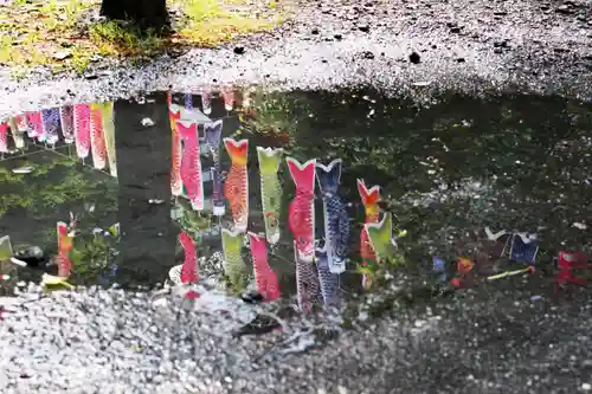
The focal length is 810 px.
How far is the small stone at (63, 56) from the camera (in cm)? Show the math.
Opposite edges: (53, 57), (71, 53)
Real size: about 11.8 cm
Size in the image = sqrt((71 - 53)^2 + (57 - 53)^2) = 18 px
Depth = focal length * real size / size in the image = 810 * 11.8 / 18 = 531.0 cm
